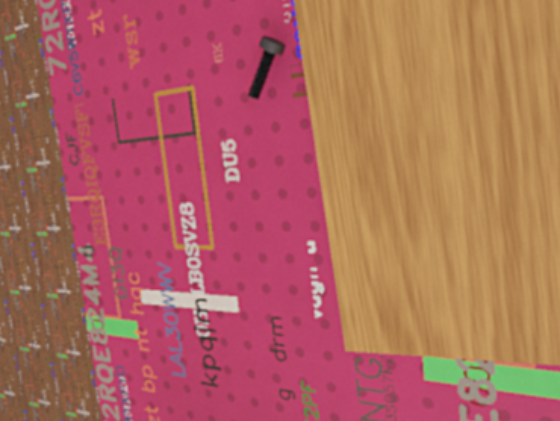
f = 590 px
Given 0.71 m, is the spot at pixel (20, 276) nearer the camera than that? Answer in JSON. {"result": false}
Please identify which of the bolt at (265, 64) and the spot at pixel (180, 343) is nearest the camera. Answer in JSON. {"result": "bolt at (265, 64)"}
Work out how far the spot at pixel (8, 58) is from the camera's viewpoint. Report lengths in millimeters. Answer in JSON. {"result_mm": 1414}
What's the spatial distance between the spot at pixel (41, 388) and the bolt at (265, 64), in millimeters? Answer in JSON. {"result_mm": 1557}
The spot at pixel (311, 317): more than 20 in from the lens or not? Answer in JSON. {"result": false}
